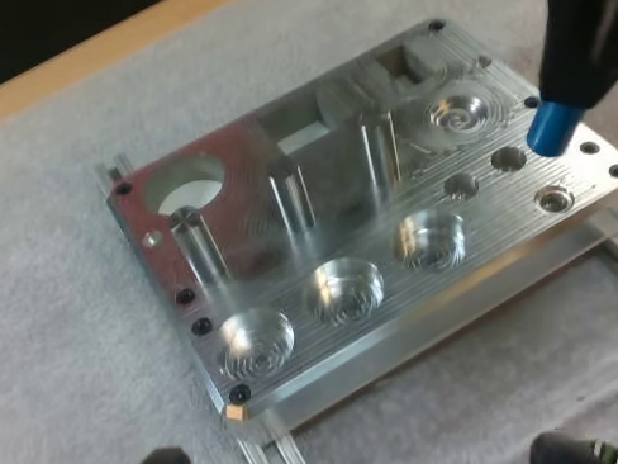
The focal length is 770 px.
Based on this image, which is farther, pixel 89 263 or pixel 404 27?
pixel 404 27

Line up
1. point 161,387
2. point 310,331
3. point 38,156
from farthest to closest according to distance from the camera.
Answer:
point 38,156 > point 161,387 > point 310,331

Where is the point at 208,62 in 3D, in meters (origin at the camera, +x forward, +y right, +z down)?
(0.618, -0.079, -0.133)

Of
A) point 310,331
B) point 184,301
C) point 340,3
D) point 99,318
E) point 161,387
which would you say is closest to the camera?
point 310,331

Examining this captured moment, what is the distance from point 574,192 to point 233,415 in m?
0.20

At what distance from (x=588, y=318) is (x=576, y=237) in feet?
0.15

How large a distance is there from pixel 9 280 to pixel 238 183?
0.18 meters

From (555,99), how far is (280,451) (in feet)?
0.68

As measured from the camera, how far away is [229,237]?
1.379 ft

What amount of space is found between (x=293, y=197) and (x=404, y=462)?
14.4 cm

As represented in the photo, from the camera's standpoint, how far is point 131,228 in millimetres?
440

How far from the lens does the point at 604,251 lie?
1.394 feet

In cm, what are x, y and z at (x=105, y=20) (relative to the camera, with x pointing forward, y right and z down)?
(100.7, -25.9, -26.8)

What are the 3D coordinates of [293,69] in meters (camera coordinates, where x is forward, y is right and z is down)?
(0.592, -0.012, -0.123)

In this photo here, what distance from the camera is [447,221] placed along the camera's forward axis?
0.40 metres

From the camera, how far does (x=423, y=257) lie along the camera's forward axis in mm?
389

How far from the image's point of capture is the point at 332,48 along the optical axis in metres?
0.60

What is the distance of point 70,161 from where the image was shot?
1.888 ft

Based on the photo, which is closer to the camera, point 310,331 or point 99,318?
point 310,331

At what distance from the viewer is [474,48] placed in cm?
47.9

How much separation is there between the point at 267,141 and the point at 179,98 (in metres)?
0.16

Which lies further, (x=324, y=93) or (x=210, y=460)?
(x=324, y=93)

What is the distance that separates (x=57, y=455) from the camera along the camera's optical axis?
422mm
